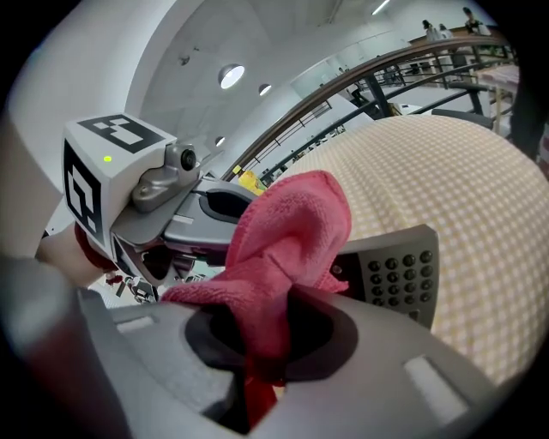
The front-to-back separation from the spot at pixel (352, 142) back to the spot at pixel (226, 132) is 5.25 meters.
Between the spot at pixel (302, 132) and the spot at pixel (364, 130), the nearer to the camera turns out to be the spot at pixel (364, 130).
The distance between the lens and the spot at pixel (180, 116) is 3.26 meters.
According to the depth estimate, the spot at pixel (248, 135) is 6.18 meters from the camera.
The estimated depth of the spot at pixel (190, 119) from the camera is 3.76 meters.
